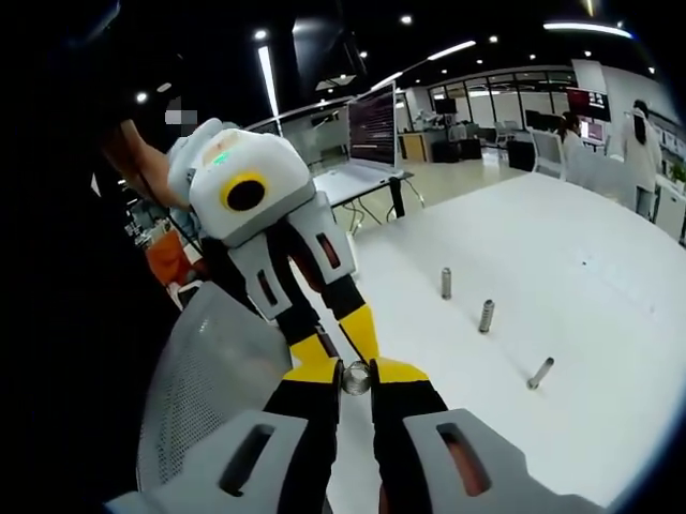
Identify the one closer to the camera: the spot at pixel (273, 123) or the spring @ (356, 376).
spring @ (356, 376)

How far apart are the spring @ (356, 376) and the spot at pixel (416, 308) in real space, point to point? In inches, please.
10.3

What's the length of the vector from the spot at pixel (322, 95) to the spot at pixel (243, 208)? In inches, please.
255.4

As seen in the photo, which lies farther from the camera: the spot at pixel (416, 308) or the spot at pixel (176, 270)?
spot at pixel (176, 270)

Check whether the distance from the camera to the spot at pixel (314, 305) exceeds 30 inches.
Nope

